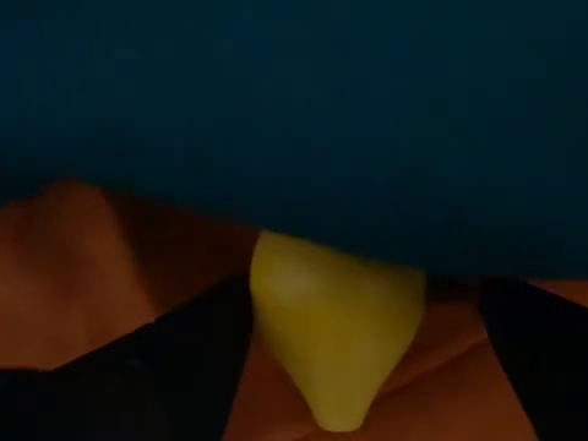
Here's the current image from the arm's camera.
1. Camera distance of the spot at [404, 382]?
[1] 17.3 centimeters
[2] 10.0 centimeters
[2] 10.0 centimeters
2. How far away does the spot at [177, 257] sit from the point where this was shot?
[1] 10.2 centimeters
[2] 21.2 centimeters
[1] 10.2 centimeters
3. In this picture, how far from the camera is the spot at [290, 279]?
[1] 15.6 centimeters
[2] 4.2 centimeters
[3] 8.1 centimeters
[3] 8.1 centimeters
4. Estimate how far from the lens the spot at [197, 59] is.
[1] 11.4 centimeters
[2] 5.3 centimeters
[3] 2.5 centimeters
[2] 5.3 centimeters
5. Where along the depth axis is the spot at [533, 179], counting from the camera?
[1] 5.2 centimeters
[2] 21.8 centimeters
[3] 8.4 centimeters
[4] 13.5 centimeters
[1] 5.2 centimeters
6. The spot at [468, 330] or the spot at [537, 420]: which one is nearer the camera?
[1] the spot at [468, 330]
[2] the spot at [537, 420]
[2] the spot at [537, 420]
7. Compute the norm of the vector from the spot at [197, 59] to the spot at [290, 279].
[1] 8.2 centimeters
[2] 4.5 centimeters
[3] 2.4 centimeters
[2] 4.5 centimeters
